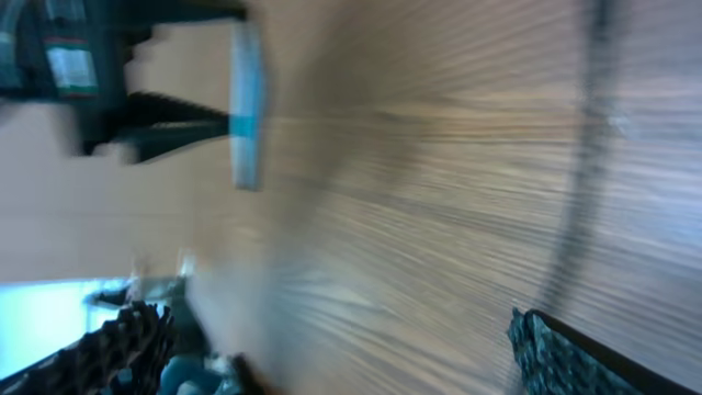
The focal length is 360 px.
> How far is it from the surface at (530, 170) over to the surface at (191, 19), in mm? Return JSON.
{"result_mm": 201}
> Compute the depth of the surface at (642, 286) in camera coordinates. [mm] Return JSON.
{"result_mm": 147}
> Depth to the surface at (218, 289), please. [mm] Return JSON.
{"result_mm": 647}
> Estimate how far from the lens the surface at (672, 183) is. [mm] Return JSON.
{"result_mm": 141}
> By how much does the camera's distance to the surface at (417, 148) exceed its distance to the surface at (530, 170), in mm? Return JSON.
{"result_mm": 67}
> what is distance between the surface at (448, 77) and the surface at (417, 148)
[mm] Return JSON.
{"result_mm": 52}
> Estimate how far from the lens the surface at (448, 77) is. [mm] Return JSON.
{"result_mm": 234}
